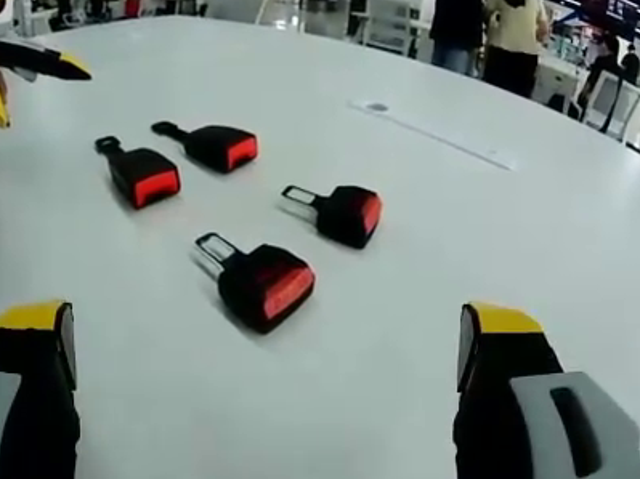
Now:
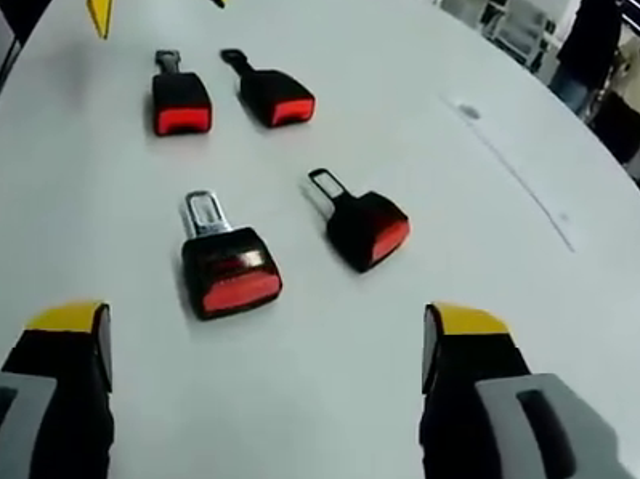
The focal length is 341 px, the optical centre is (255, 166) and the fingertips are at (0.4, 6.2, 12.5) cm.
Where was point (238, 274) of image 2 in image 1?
[279, 276]
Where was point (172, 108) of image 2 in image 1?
[143, 178]
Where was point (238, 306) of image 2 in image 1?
[289, 305]
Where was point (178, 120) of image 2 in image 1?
[152, 188]
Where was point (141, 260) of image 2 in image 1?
[183, 308]
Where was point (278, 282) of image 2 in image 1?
[311, 273]
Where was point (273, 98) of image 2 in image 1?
[223, 146]
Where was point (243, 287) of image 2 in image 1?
[288, 287]
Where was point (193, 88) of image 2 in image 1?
[151, 159]
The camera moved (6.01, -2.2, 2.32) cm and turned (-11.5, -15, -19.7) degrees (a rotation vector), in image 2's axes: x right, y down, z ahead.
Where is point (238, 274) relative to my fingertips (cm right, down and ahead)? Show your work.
Same point in image 1: (279, 276)
Lens distortion: small
Without the rotation = (279, 276) rotated by (11.5, 15, 19.7) degrees = (340, 225)
Shift in x = 340 - 238 = 102 px
Pixels from centre = 340 - 255 = 85 px
Depth = (focal length * move right - pixels from centre * move ahead) / shift = (341 * 6.01 - 85 * 2.32) / 102 = (2049.41 - 197.2) / 102 = 1852.21 / 102 = 18.2 cm
Right of the camera: about -1.0 cm
Down from the camera: about 6.0 cm
Offset = (right, down, depth) - fingertips = (-1.0, 6.0, 18.2) - (0.4, 6.2, 12.5) = (-1.4, -0.2, 5.7) cm
Would closing now pinch that exact spot? no
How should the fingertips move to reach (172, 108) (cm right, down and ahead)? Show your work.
Same point in image 1: (143, 178)
Lens distortion: small
Without the rotation = (143, 178) rotated by (11.5, 15, 19.7) degrees = (247, 88)
Shift in x = 247 - 172 = 75 px
Pixels from centre = 247 - 255 = -8 px
Depth = (focal length * move right - pixels from centre * move ahead) / shift = (341 * 6.01 - (-8) * 2.32) / 75 = (2049.41 - (-18.56)) / 75 = 2067.97 / 75 = 27.6 cm
Right of the camera: about -6.9 cm
Down from the camera: about -4.9 cm
Offset = (right, down, depth) - fingertips = (-6.9, -4.9, 27.6) - (0.4, 6.2, 12.5) = (-7.3, -11.1, 15.1) cm
Would closing now pinch that exact spot? no
